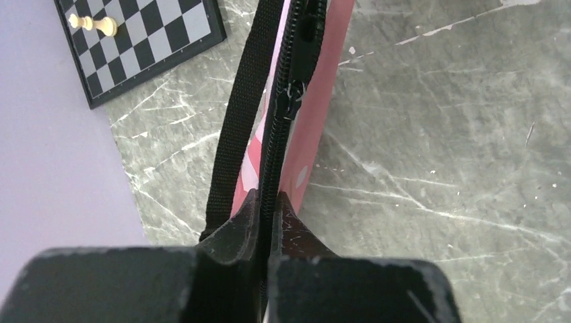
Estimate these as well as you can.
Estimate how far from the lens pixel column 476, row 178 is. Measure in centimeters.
26.2 centimeters
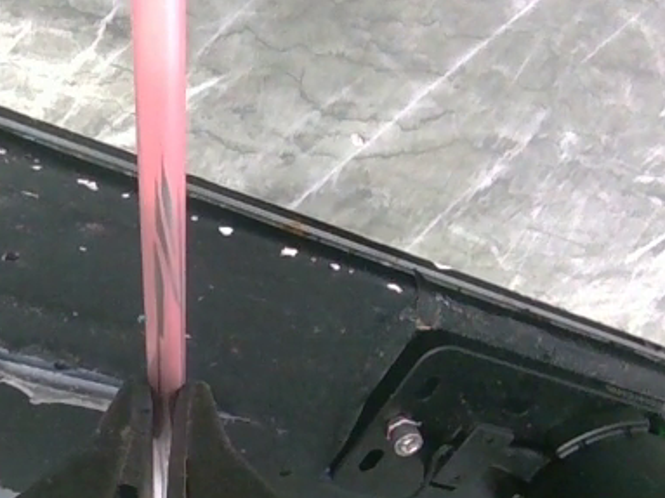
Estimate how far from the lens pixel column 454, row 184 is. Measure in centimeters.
22.8 centimeters
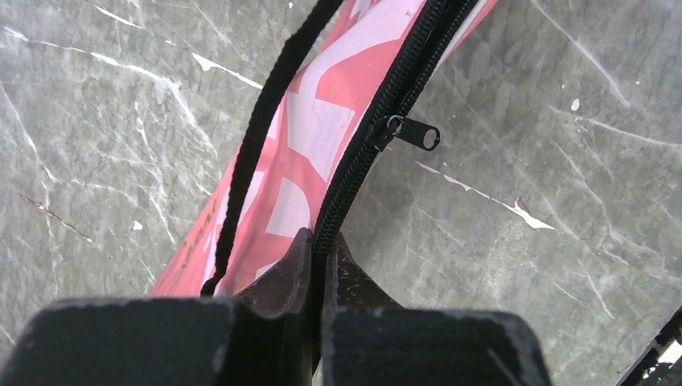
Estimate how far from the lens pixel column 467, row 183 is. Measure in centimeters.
26.8 centimeters
